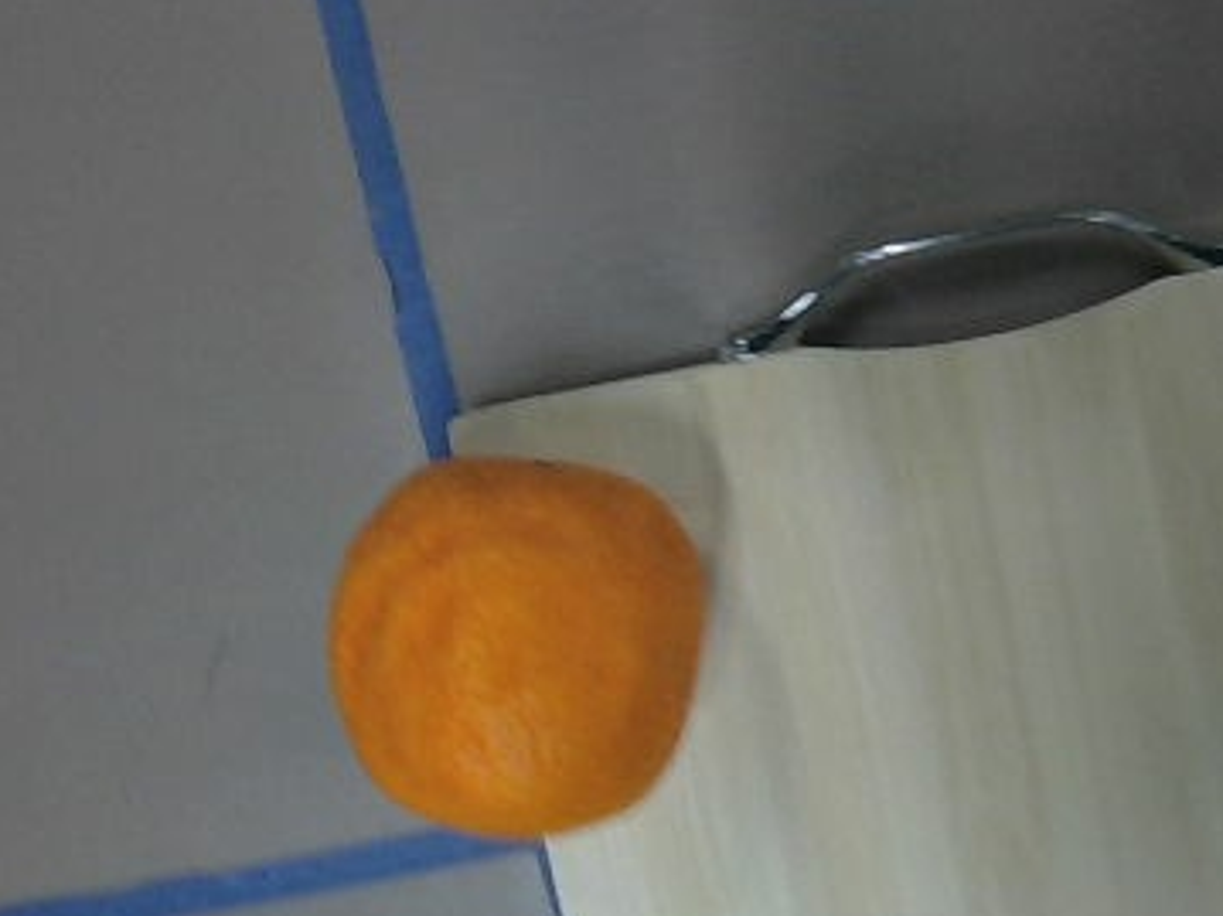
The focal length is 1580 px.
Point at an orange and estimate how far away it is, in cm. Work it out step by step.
Pixel: (522, 601)
Edge pixels: (517, 461), (517, 835)
Span in the image = 835 − 461 = 374 px
Actual span ≈ 7.0 cm
Depth = focal length × actual span / span in the image = 1580 × 7.0 / 374 = 29.6 cm
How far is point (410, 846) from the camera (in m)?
0.380
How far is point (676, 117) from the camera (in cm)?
34.7
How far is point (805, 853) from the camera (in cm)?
35.9
